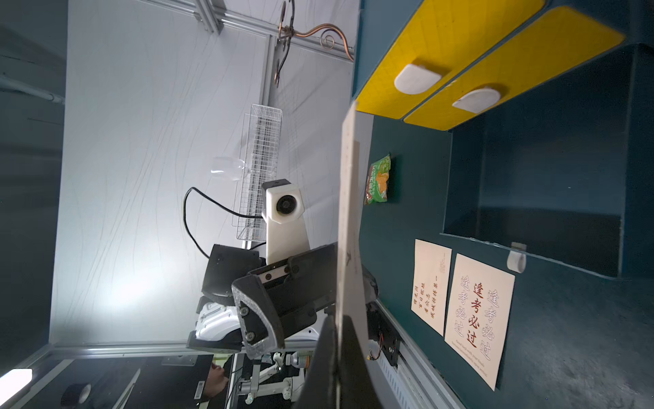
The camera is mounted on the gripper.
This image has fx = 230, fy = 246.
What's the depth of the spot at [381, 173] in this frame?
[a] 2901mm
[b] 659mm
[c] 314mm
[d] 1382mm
b
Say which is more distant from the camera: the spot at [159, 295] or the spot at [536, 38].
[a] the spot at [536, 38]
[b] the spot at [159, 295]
b
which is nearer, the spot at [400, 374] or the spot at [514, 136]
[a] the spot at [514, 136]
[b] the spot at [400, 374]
a
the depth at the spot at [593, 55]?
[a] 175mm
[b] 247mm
a
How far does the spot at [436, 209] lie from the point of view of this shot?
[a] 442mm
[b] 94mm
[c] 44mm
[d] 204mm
a
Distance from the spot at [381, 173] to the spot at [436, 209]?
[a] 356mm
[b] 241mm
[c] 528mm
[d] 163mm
b
